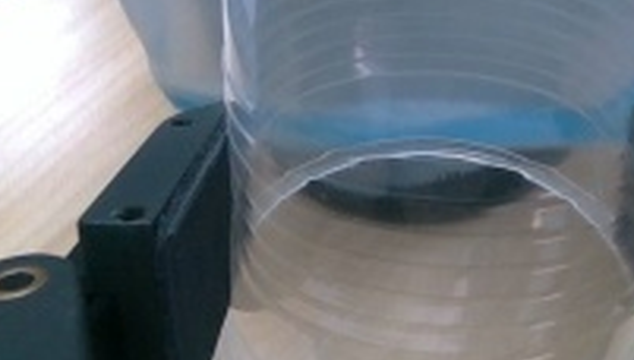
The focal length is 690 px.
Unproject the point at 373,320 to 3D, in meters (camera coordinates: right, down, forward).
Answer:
(0.008, 0.018, 0.089)

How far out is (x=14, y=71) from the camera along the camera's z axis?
1.322 feet

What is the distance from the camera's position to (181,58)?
220 mm

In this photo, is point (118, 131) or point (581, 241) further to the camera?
point (118, 131)

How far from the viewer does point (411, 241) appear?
85mm

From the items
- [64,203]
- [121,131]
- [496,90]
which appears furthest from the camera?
[121,131]

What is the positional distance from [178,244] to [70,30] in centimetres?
37.4

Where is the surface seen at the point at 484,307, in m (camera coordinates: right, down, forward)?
(0.021, 0.016, 0.086)

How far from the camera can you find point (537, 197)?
82 millimetres

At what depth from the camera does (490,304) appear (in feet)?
0.282

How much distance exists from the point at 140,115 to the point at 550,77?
323 mm

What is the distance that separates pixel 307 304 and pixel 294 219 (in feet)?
0.038

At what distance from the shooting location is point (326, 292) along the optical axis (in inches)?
3.54

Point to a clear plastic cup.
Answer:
[449, 150]

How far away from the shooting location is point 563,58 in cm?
7.7

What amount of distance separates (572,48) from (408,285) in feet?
0.115

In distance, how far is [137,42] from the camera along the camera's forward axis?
0.409 meters
